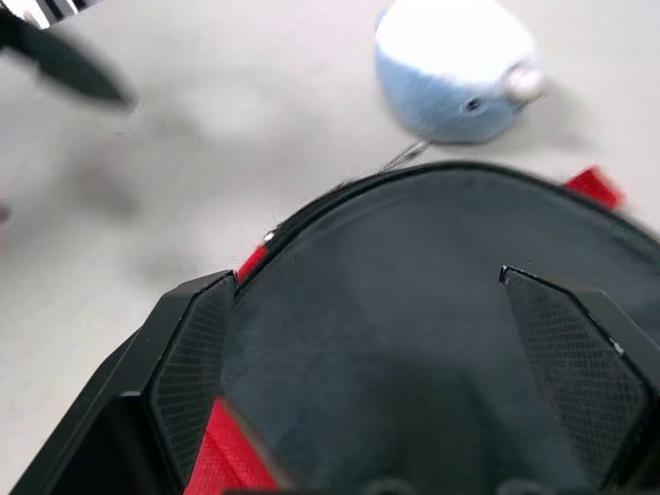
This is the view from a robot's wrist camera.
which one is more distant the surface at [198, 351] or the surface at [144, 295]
The surface at [144, 295], it's more distant.
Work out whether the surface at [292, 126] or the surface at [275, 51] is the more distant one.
That would be the surface at [275, 51].
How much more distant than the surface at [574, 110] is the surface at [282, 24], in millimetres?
The surface at [282, 24] sits 93 millimetres further back.
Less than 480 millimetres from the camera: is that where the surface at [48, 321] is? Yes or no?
yes
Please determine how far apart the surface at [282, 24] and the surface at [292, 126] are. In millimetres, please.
I'd say 126 millimetres.
